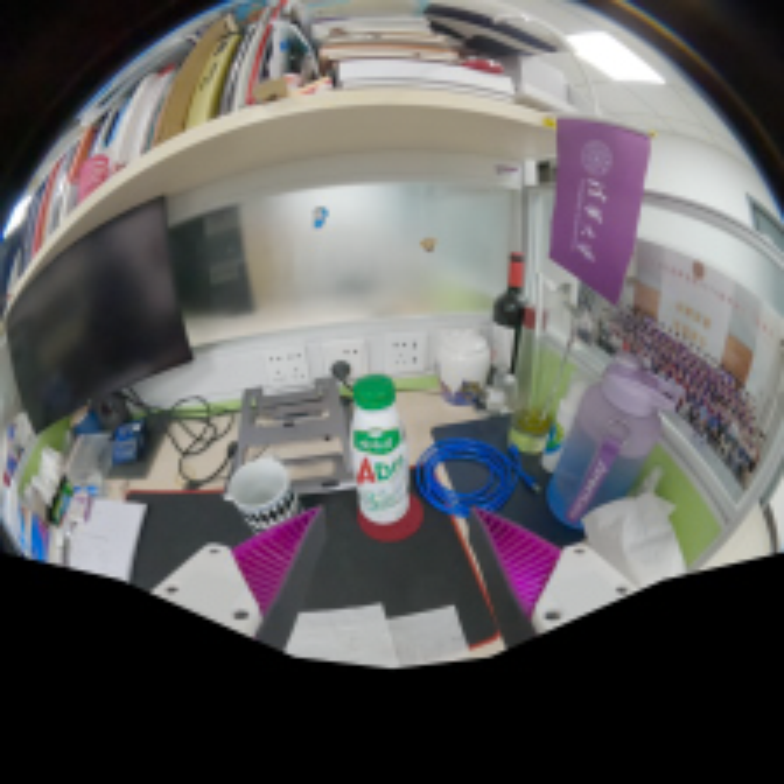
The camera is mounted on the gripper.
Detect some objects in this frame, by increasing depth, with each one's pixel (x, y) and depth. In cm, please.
1. purple water bottle: [617, 421]; 24.8 cm
2. white yogurt bottle: [376, 428]; 28.2 cm
3. black desk mat: [432, 568]; 31.5 cm
4. black desk mat: [176, 526]; 34.8 cm
5. white patterned mug: [264, 491]; 36.5 cm
6. red round coaster: [404, 526]; 36.8 cm
7. black desk mat: [526, 509]; 37.5 cm
8. blue coiled cable: [502, 470]; 43.6 cm
9. wine bottle: [509, 309]; 51.8 cm

